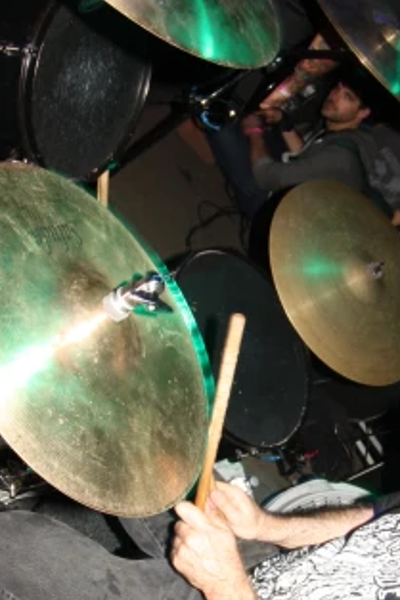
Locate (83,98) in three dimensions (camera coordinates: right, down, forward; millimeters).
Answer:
(-280, -474, 2208)

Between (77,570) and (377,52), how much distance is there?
5.37ft

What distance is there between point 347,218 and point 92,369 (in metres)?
1.74

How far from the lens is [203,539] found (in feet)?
5.28

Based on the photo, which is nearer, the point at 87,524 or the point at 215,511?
the point at 215,511

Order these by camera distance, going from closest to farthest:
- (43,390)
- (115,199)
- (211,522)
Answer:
1. (43,390)
2. (211,522)
3. (115,199)

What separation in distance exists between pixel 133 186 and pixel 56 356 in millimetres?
2548

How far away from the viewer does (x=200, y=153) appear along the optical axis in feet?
14.3

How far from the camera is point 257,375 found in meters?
2.60

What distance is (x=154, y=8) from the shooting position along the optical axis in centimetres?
173

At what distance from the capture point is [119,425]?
1.45 m

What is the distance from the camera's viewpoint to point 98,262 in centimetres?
161

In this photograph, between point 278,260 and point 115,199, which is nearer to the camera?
point 278,260

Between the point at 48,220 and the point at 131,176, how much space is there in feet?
7.87

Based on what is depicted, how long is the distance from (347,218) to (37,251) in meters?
1.71

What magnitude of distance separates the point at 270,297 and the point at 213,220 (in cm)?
143

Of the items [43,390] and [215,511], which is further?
[215,511]

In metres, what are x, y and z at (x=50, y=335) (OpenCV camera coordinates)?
(-0.24, 0.06, 1.42)

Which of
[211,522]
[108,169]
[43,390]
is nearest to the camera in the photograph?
[43,390]

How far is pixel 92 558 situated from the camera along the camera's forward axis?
5.89 feet

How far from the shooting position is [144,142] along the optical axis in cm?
286

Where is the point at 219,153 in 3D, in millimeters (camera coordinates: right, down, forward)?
(89, -633, 3996)

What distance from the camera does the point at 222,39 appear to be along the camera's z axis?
6.19 feet
